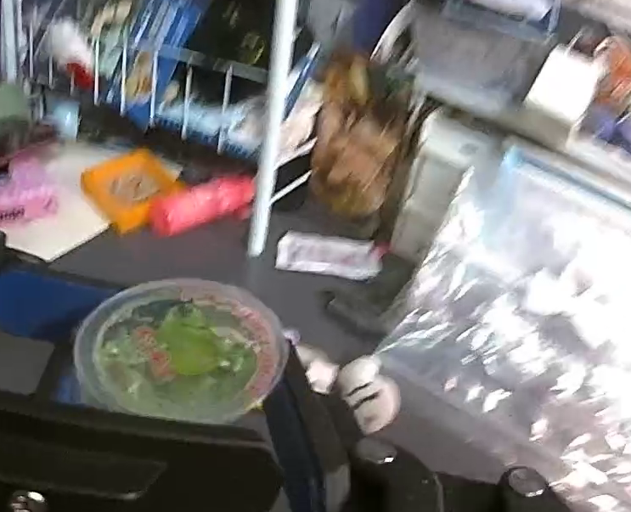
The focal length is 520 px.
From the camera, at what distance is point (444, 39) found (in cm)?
36.4

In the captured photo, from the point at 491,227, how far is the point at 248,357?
0.904 ft

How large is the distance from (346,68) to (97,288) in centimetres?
34.6

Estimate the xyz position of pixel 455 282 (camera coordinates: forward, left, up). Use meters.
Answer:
(0.336, -0.093, -0.018)

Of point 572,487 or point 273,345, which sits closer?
point 273,345

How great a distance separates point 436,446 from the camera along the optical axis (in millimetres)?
304

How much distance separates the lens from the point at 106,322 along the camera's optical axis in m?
0.11

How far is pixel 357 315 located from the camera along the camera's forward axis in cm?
37.7

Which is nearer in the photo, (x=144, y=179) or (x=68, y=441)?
(x=68, y=441)

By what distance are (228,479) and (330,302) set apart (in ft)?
1.03

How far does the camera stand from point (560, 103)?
321mm

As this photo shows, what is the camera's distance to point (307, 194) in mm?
486

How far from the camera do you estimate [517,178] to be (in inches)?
13.83

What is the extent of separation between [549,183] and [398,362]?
0.537 ft

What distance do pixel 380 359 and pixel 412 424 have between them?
0.156ft

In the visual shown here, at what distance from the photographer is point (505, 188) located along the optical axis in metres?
0.35

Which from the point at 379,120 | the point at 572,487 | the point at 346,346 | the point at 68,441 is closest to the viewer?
the point at 68,441

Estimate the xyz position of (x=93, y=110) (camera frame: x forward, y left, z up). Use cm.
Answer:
(51.5, 23.8, 15.9)

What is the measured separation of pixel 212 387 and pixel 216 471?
34 millimetres

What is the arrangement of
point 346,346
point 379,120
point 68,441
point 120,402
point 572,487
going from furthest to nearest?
point 379,120 > point 346,346 > point 572,487 > point 120,402 > point 68,441

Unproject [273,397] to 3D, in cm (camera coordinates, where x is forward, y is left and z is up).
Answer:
(10.5, 0.8, -2.9)

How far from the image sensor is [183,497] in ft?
0.22

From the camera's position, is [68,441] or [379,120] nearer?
[68,441]
